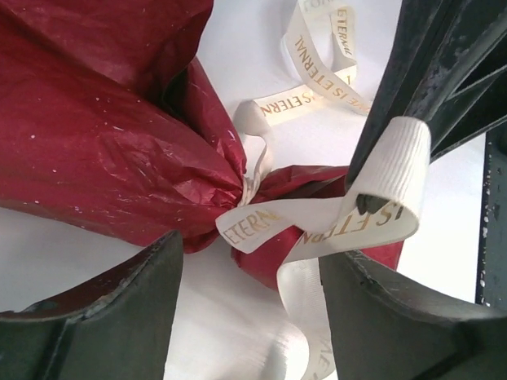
If the centre marker had to be moved to sit on the cream ribbon at (341, 230), should the marker go right or left? right
Is the claim 'the red paper at (60, 130) is not on the left side of the photo' correct? no
